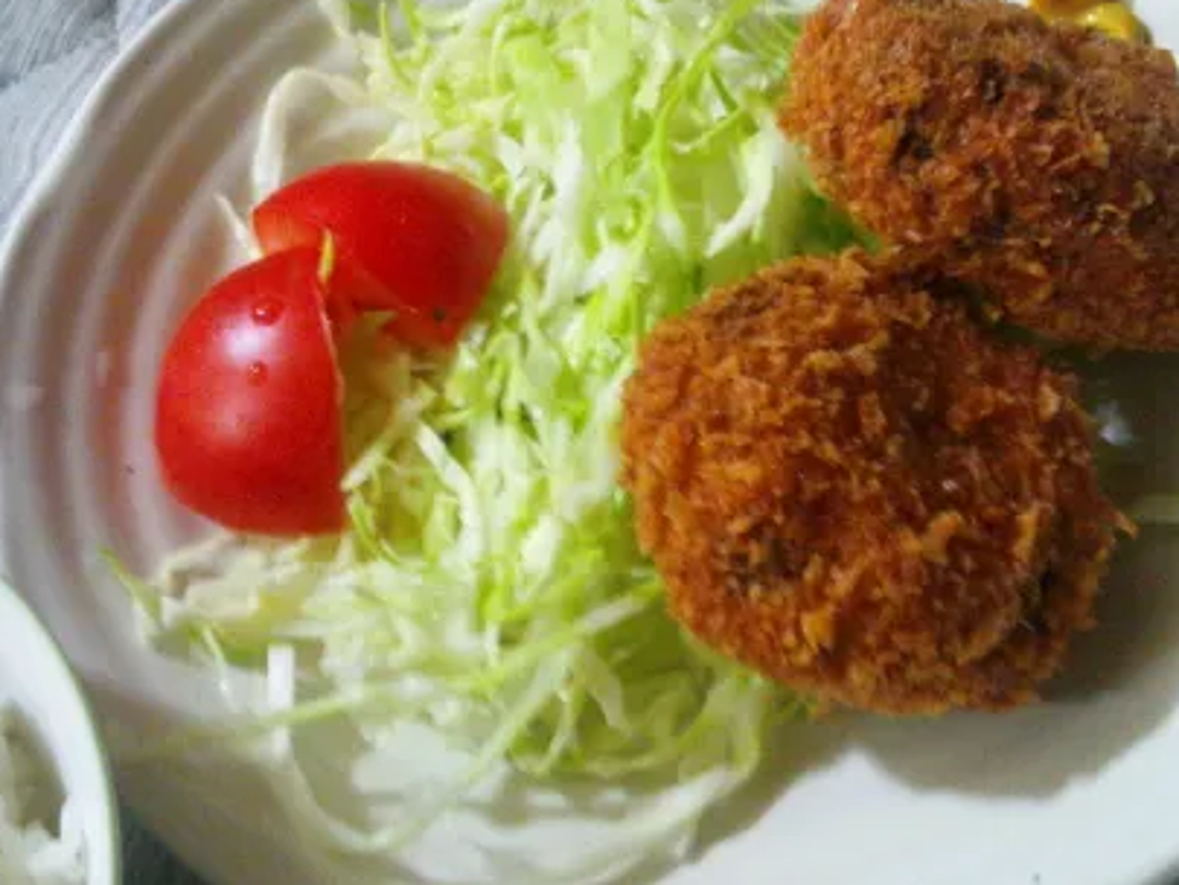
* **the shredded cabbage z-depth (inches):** 17.0
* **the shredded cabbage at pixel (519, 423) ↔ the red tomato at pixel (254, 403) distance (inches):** 1.9
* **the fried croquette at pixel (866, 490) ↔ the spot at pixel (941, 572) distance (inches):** 0.7
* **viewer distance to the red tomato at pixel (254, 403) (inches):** 16.4
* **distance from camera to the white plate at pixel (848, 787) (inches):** 15.3
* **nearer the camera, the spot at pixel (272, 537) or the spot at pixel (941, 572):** spot at pixel (941, 572)
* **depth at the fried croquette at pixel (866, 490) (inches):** 14.7
